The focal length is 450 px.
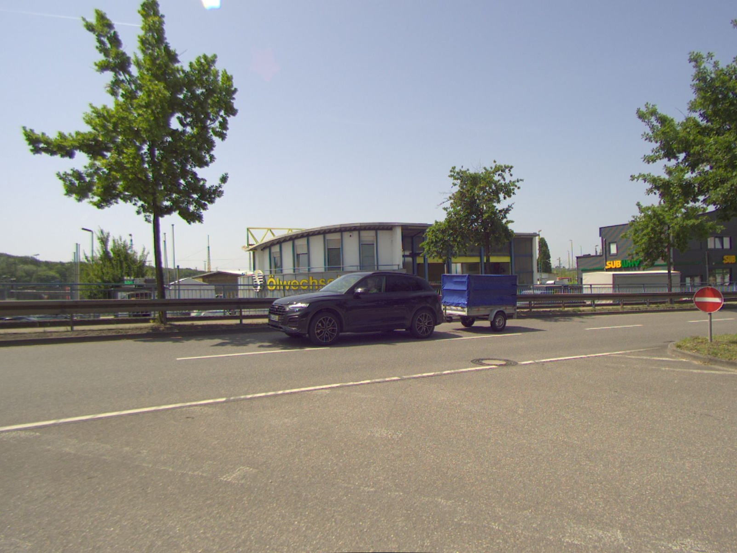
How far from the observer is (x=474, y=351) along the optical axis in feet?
29.8

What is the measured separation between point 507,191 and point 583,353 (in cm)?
1141

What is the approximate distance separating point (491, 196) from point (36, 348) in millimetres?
14326

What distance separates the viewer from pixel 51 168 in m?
10.8

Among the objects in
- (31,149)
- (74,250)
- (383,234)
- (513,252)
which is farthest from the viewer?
(513,252)

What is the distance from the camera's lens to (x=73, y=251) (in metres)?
25.3

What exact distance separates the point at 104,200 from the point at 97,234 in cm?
2151

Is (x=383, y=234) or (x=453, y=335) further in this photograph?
(x=383, y=234)

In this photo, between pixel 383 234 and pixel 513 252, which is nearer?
pixel 383 234

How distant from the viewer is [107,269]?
99.4 ft

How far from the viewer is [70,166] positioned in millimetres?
11161

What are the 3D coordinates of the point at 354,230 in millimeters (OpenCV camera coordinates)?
(-917, -2964, 30720)

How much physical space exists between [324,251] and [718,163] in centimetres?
2373

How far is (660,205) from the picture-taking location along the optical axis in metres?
24.0

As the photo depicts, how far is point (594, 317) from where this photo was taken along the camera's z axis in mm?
16865

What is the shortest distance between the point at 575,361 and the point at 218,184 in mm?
10048

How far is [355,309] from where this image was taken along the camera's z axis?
10760 millimetres

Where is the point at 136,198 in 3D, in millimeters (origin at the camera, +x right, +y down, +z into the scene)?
(-6617, -2131, 13245)

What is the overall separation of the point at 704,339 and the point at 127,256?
3280cm

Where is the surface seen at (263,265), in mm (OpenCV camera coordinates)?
(-7621, -749, 33509)

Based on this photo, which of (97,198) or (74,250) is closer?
(97,198)

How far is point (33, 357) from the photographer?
8064 millimetres

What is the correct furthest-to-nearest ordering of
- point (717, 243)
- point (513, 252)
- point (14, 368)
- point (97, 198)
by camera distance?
1. point (717, 243)
2. point (513, 252)
3. point (97, 198)
4. point (14, 368)
